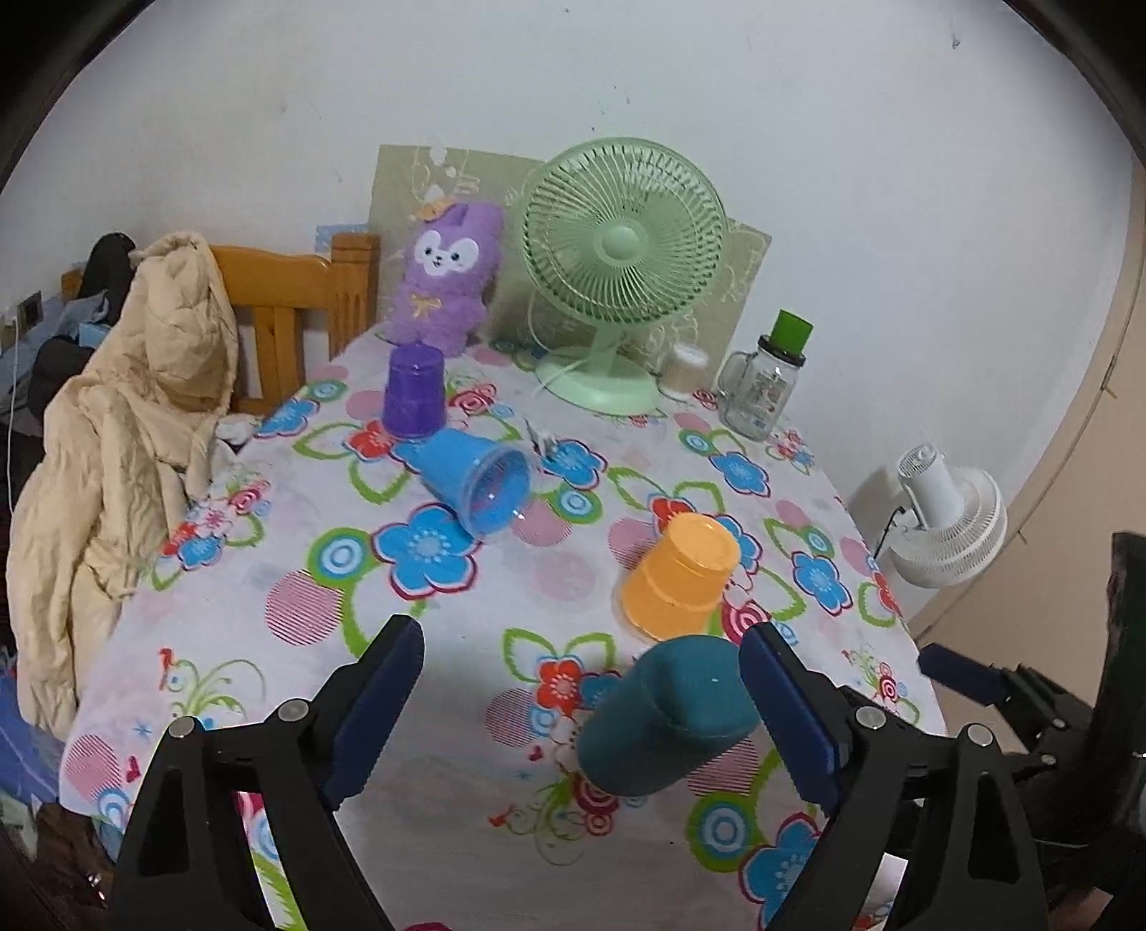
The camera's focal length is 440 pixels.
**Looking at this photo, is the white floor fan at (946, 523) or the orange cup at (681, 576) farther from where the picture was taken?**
The white floor fan.

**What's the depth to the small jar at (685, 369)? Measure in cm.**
About 60.3 centimeters.

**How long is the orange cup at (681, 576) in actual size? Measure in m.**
About 0.091 meters.

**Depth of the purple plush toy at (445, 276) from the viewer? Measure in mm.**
About 497 millimeters.

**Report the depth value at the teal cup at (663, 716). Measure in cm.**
About 15.0 centimeters.

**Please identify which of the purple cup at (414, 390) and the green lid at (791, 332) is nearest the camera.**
The purple cup.

